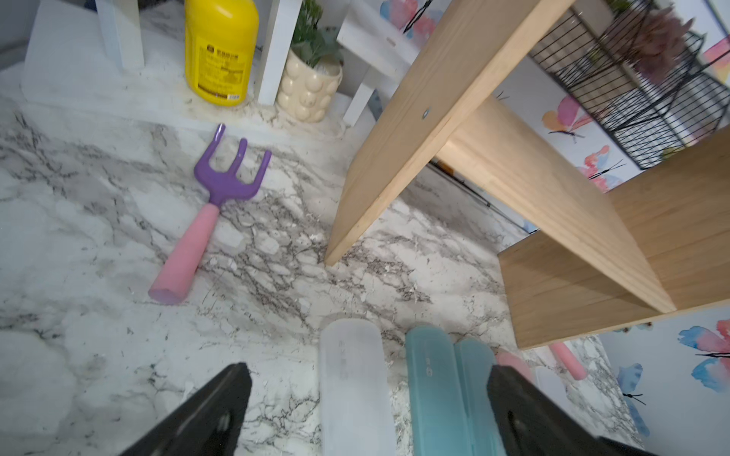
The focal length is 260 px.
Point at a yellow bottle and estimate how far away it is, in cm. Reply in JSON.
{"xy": [221, 22], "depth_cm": 27.5}
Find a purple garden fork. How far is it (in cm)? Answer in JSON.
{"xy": [171, 287], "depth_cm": 21.7}
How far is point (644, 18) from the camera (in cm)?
30.4
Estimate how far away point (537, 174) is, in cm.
25.7
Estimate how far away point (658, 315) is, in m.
0.311
